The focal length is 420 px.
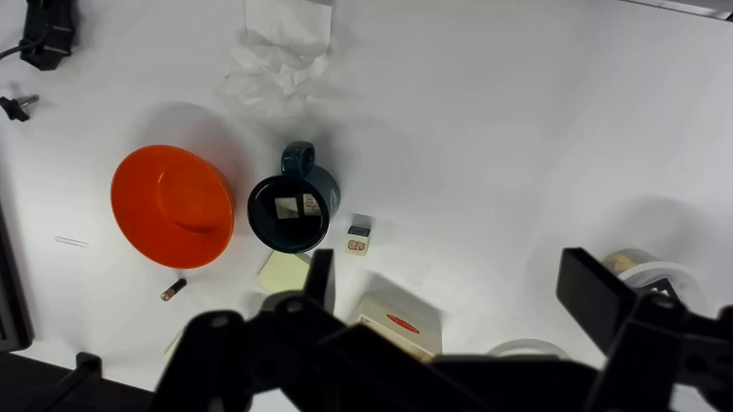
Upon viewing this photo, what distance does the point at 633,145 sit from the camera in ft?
1.702

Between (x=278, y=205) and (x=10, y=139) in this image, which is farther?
(x=10, y=139)

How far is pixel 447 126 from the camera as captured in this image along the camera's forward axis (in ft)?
1.786

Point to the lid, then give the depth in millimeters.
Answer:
(680,277), 492 millimeters

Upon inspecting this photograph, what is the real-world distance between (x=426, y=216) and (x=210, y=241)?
31.8 cm

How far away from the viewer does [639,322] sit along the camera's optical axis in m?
0.100

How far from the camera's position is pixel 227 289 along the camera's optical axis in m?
0.681

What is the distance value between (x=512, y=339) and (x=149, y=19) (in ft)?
2.226

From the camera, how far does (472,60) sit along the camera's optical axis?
51.4cm

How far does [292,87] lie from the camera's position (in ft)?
1.811

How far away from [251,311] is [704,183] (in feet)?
2.173

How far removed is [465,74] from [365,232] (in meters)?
0.247

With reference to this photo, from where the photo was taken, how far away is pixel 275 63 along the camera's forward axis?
537mm

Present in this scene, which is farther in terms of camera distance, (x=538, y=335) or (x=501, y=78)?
(x=538, y=335)

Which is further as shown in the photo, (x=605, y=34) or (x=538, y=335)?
(x=538, y=335)

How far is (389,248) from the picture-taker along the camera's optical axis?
0.617m

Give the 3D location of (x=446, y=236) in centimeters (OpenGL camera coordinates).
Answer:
(11.0, -3.9, -59.7)

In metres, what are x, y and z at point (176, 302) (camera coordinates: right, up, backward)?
(-0.324, -0.158, -0.707)
